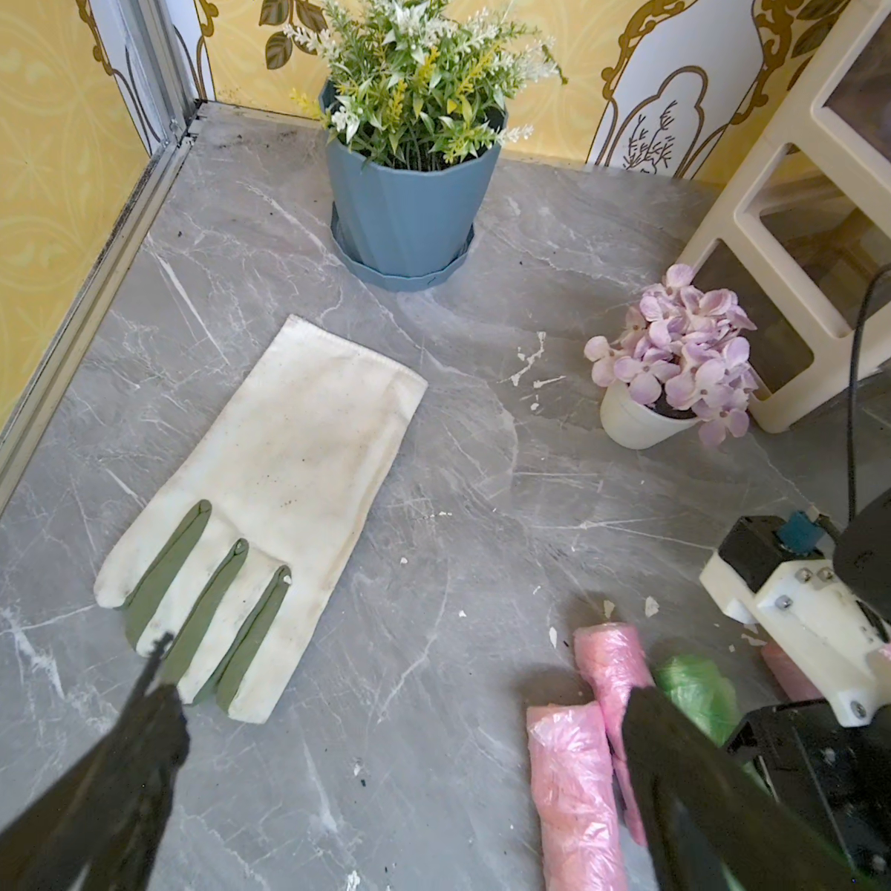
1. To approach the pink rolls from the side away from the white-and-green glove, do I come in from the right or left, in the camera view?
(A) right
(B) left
(A)
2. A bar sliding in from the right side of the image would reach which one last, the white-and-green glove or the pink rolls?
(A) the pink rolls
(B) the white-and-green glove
(B)
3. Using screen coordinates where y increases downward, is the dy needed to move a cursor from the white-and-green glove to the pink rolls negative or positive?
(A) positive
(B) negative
(A)
